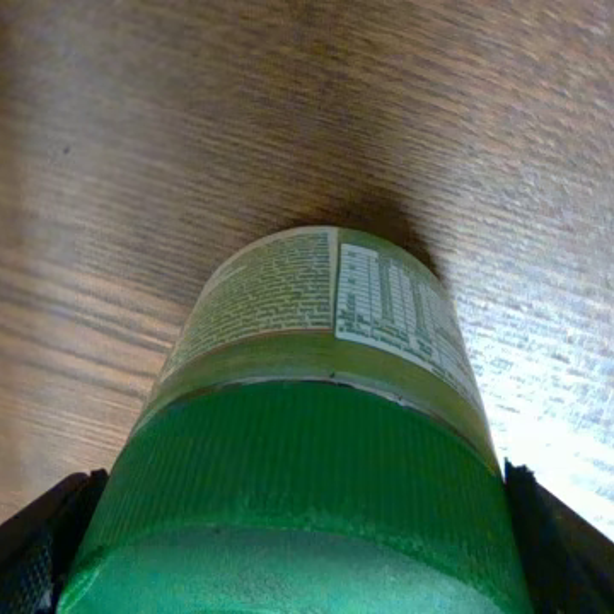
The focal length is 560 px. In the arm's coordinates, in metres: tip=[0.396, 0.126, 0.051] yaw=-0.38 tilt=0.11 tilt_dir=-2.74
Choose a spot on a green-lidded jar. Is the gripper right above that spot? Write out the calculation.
Green-lidded jar: pixel (302, 497)
Spot straight below the gripper: (307, 328)
Error right in the image ≈ 0.004 m
Error up in the image ≈ 0.028 m, ignoring height (the point only appears below the landing spot because of the viewpoint)
Image right, in the arm's axes = (cos(yaw), sin(yaw)) = (cos(-0.38), sin(-0.38)) = (0.929, -0.371)
Image up, in the arm's axes = (-sin(yaw), cos(yaw)) = (0.371, 0.929)
Move = error right * image right + error up * image up = 0.004 * (0.929, -0.371) + 0.028 * (0.371, 0.929) = (0.014, 0.025) m
New position = tip + move = (0.396, 0.126) + (0.014, 0.025) = (0.410, 0.151) m
Length of the move = sqrt(0.014^2 + 0.025^2) = 0.029 m
Lined up (within 0.02 m)? 0.029 >= 0.02, so no
